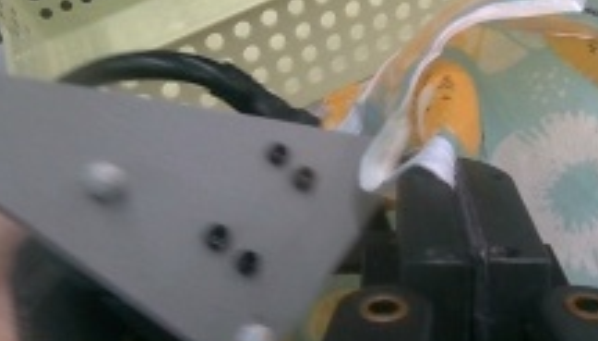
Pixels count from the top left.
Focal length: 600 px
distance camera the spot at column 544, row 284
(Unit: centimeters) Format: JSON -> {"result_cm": 7.8}
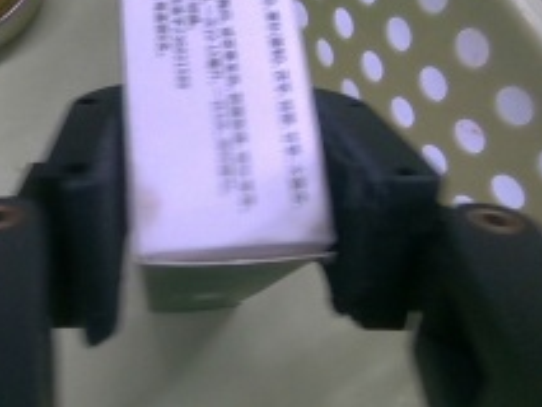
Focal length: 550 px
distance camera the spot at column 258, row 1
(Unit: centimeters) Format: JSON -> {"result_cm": 8.2}
